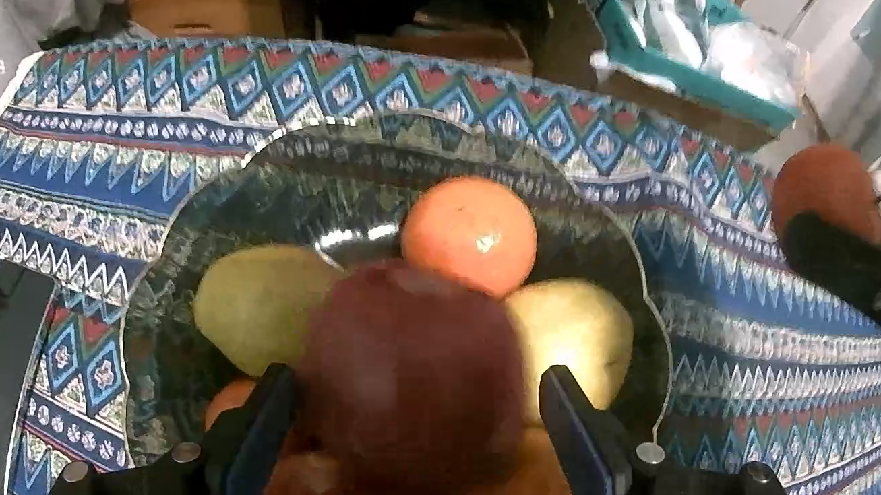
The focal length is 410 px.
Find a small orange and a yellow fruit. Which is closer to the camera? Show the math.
Small orange: pixel (469, 229), depth ≈ 17.8 cm
Yellow fruit: pixel (255, 300), depth ≈ 15.5 cm
Comparison: 15.5 < 17.8
Answer: yellow fruit
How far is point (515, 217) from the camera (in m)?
0.18
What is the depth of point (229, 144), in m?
0.24
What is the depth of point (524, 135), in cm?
25.6
